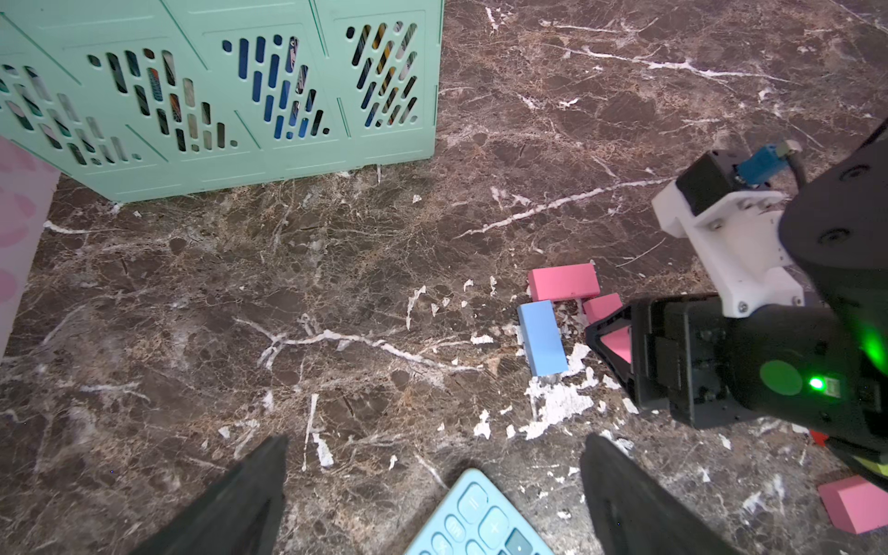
The lateral move that lines the hand up with the calculator is 3.2 cm right.
The lateral move that lines the hand up with the pink building block @ column 596, row 309 is 14.9 cm right.
The lateral move that lines the hand up with the blue block @ column 547, row 359 is 9.8 cm right.
